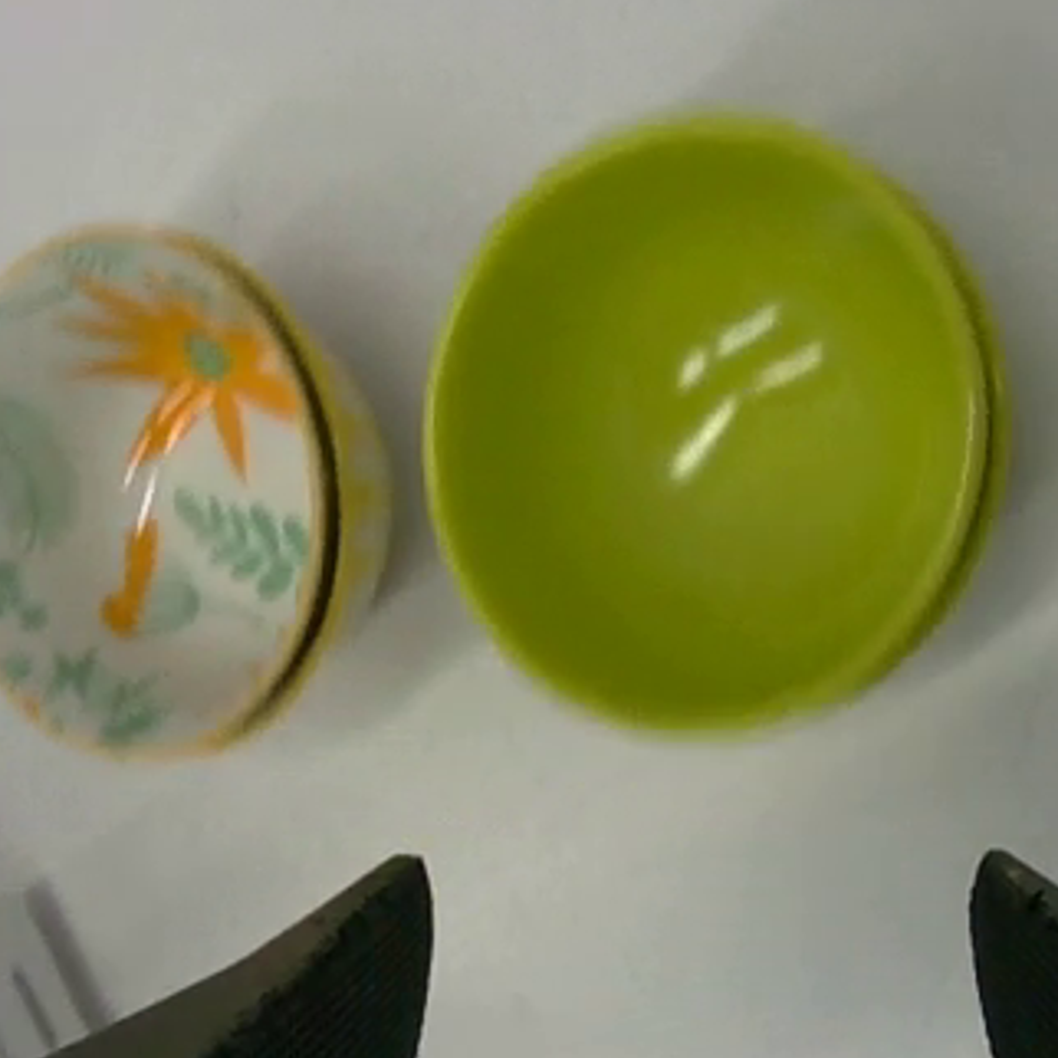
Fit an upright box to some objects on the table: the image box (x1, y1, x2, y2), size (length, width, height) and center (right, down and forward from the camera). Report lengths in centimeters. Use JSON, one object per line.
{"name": "green bowl", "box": [427, 115, 992, 729], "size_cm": [10.7, 10.7, 6.6], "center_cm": [4.6, -1.9, 26.5]}

